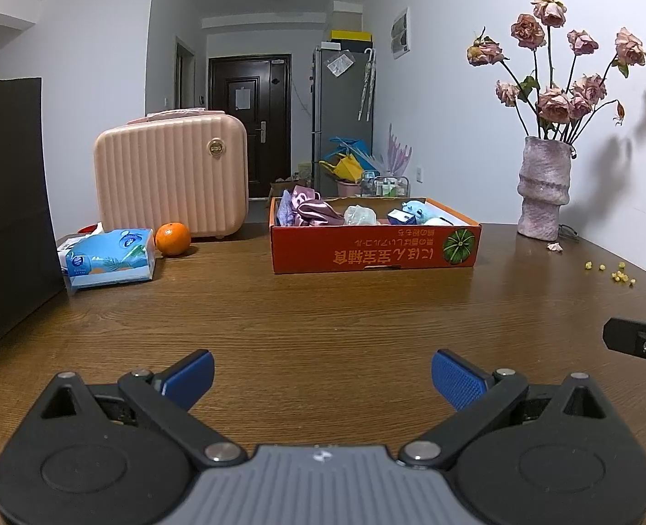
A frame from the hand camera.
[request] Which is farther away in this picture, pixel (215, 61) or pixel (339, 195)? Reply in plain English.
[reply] Comparing pixel (215, 61) with pixel (339, 195), the object at greater depth is pixel (215, 61).
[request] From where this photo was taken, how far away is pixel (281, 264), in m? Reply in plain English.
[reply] In this image, the depth of pixel (281, 264) is roughly 0.483 m.
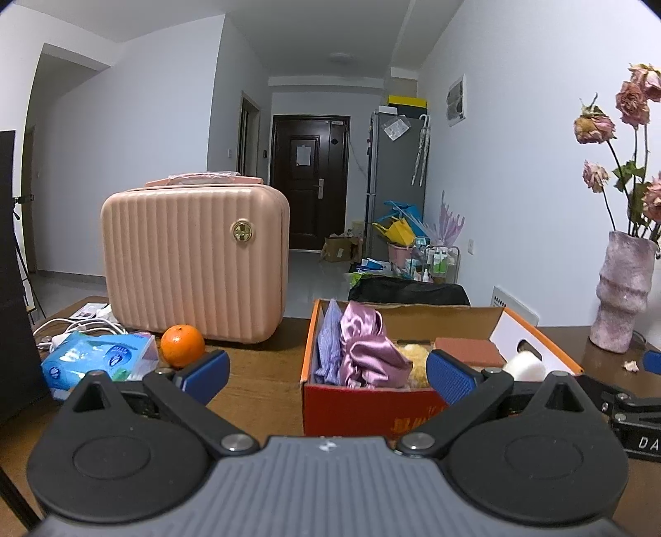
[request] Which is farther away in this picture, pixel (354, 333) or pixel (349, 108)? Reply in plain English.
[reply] Comparing pixel (354, 333) with pixel (349, 108), the object at greater depth is pixel (349, 108).
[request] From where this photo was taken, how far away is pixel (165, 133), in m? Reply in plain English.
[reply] In this image, the depth of pixel (165, 133) is roughly 2.291 m.
